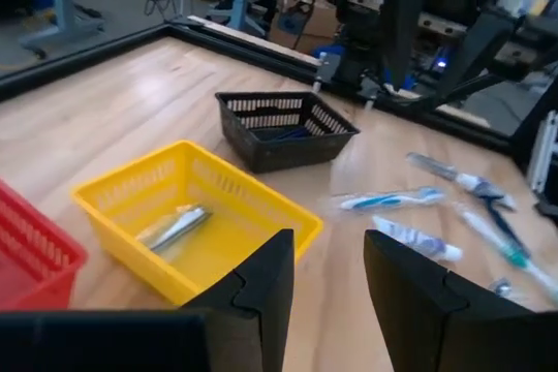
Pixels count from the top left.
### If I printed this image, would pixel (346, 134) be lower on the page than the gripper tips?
No.

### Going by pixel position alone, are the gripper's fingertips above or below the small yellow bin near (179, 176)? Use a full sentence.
The gripper's fingertips appear below the small yellow bin near (179, 176) in the 2D image.

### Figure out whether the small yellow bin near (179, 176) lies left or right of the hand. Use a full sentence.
From the hand's current position, the small yellow bin is to the left.

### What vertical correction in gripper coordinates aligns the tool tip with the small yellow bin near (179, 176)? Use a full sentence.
The up/down offset of the small yellow bin near (179, 176) from the tool axis, in the tool frame, is 4.0 cm down.

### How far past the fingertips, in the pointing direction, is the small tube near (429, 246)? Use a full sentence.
The forward distance from the fingertips along the gripper's axis to the small tube near (429, 246) is 21.0 cm.

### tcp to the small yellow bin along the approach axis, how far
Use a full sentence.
The along-axis distance from the fingertips to the small yellow bin works out to 20.1 cm.

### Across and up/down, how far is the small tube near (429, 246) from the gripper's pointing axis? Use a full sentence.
To line the gripper up with the small tube near (429, 246) in its own frame, it should move 12.3 cm right and 11.9 cm down.

